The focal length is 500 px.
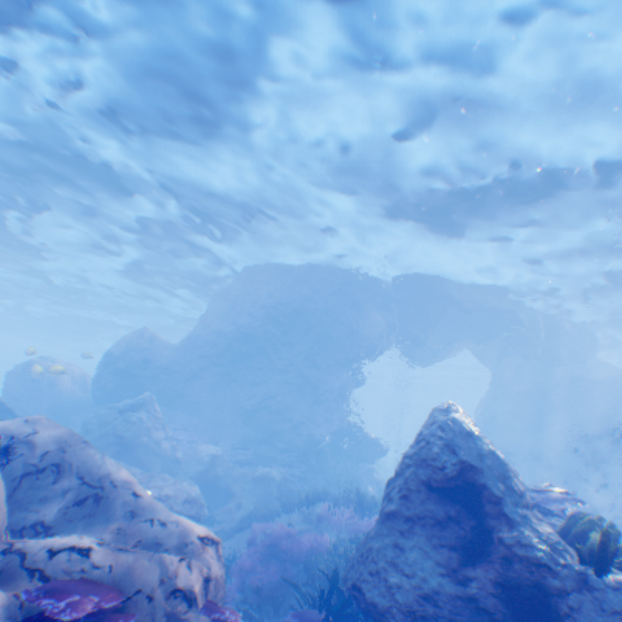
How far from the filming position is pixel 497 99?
12930mm

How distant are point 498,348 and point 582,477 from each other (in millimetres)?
8496

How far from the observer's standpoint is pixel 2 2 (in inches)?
480

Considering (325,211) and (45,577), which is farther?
(325,211)

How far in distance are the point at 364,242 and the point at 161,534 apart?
55.8ft

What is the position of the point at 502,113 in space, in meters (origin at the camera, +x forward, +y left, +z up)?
(13.37, -4.95, 4.98)

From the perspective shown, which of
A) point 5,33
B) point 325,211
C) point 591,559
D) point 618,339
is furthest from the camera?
point 618,339

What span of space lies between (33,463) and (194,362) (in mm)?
16167

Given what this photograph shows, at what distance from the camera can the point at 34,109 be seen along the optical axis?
15.9m

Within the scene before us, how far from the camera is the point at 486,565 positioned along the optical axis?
6.27 m

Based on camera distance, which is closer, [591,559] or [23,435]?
[591,559]

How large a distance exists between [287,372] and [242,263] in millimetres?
6226

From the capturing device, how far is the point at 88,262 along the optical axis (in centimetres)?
2943

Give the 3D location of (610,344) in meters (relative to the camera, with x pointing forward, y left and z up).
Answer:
(32.94, -20.33, -2.39)

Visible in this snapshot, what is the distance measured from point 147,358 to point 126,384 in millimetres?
1593

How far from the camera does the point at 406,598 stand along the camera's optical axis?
620cm

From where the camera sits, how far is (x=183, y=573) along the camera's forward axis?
5.90m

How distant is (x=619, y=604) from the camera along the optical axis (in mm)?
5312

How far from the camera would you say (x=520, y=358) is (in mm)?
30191

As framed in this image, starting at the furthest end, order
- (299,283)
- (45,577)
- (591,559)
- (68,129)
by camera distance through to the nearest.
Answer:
(299,283)
(68,129)
(591,559)
(45,577)

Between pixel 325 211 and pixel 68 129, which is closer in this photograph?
pixel 68 129

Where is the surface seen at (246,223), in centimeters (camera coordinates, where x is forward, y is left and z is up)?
(2173, 269, 355)

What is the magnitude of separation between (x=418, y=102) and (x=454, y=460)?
9.76 meters
